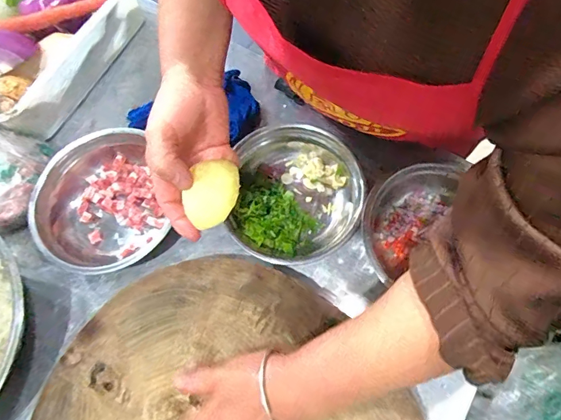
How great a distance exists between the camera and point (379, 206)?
528 millimetres

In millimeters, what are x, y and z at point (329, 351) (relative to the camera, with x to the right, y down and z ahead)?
(44, 120, 388)

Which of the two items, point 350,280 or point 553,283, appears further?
point 350,280

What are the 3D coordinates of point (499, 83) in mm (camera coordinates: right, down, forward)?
(139, -80, 249)

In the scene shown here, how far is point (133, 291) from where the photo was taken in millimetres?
487

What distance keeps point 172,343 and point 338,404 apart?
188 mm

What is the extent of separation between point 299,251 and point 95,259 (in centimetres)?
25.4

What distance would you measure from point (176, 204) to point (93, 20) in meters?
0.353

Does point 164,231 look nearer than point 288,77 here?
No

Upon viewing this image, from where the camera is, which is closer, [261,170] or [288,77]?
[288,77]

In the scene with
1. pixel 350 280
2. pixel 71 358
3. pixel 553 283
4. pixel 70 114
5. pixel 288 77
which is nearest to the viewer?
pixel 553 283

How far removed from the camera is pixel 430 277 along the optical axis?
333 millimetres

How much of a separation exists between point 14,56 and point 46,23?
0.072m

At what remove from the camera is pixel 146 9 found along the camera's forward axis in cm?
65.5

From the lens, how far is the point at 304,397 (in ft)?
1.273

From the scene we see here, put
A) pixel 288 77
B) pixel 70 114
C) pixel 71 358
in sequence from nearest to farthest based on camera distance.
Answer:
1. pixel 288 77
2. pixel 71 358
3. pixel 70 114

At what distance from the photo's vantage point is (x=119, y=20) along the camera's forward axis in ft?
2.001

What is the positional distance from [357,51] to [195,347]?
353mm

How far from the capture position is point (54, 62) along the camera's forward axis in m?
0.558

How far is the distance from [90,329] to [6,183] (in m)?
0.209

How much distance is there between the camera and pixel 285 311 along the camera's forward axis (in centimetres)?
47.8

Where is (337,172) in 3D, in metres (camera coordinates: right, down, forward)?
(0.078, -0.053, 0.556)

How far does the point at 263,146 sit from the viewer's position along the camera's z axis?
557 millimetres
